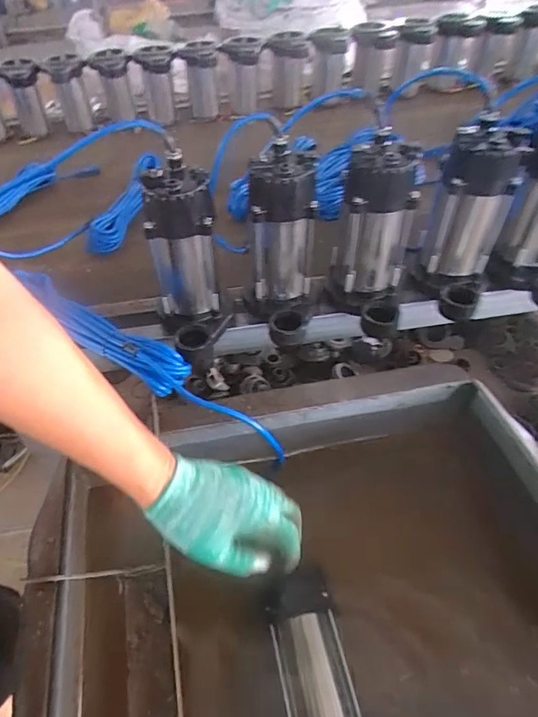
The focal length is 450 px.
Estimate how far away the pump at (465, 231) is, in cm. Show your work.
Edge pixels: (512, 128), (444, 318)
True size: about 29.5 cm
Apparent size = sqrt((512 - 444)^2 + (318 - 128)^2) = 202 px
Distance from the camera = focal length * true size / apparent size = 450 * 29.5 / 202 = 65.7 cm
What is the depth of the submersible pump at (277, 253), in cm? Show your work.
Edge pixels: (283, 135), (278, 345)
True size: about 29.9 cm
Apparent size = sqrt((283 - 278)^2 + (345 - 135)^2) = 210 px
Distance from the camera = focal length * true size / apparent size = 450 * 29.9 / 210 = 64.1 cm
